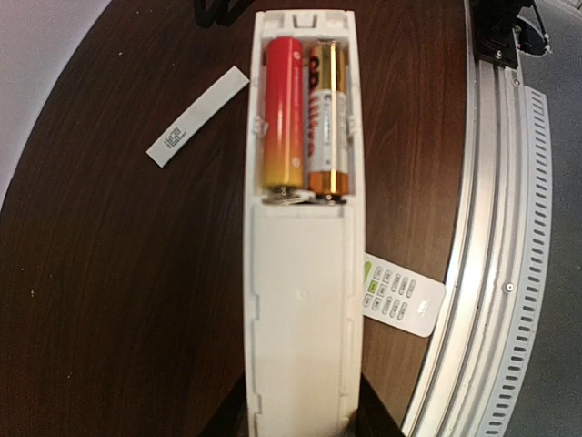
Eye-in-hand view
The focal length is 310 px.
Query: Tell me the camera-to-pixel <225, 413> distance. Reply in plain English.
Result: That's 66 millimeters.
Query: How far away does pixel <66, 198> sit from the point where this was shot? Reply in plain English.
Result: It's roughly 358 millimeters from the lens.
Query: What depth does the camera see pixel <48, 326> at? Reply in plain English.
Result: Looks like 323 millimeters.
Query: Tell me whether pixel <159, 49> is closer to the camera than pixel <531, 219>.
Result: No.
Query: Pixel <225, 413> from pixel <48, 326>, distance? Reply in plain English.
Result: Somewhere around 438 millimeters.
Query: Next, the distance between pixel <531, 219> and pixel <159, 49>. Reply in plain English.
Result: I'd say 568 millimeters.
